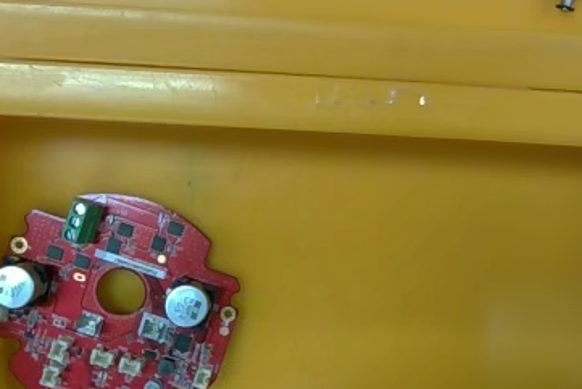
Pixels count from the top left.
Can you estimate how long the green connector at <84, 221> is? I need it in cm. 1.7 centimetres
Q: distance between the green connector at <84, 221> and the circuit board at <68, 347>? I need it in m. 0.051 metres
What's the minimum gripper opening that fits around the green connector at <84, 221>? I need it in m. 0.011 metres
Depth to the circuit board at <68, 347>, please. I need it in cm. 24.8 centimetres
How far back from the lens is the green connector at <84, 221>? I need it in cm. 23.8 centimetres
